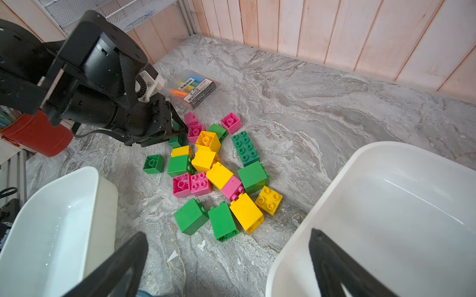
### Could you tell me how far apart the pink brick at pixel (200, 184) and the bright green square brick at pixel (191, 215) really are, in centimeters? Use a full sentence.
The straight-line distance between the pink brick at pixel (200, 184) and the bright green square brick at pixel (191, 215) is 5.2 cm.

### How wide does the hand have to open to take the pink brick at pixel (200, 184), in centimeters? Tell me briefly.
The pink brick at pixel (200, 184) is roughly 3.2 cm across.

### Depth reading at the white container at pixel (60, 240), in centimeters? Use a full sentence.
The depth at the white container at pixel (60, 240) is 31.9 cm.

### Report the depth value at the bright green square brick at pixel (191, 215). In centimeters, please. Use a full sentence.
From where the picture was taken, the bright green square brick at pixel (191, 215) is about 25.3 cm away.

